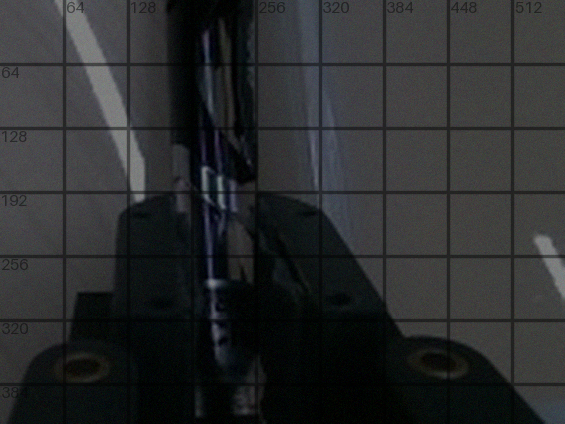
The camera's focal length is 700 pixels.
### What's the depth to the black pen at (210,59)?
Roughly 9.7 cm.

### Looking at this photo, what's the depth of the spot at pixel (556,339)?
Roughly 15.1 cm.

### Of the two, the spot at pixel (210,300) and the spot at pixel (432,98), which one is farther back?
The spot at pixel (432,98).

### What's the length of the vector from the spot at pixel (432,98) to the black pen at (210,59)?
Roughly 7.0 cm.

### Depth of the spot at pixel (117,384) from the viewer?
Roughly 6.4 cm.

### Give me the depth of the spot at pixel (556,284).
Roughly 15.5 cm.

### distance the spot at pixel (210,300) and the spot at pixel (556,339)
Roughly 8.9 cm.

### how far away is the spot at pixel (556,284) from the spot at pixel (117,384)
Roughly 11.5 cm.

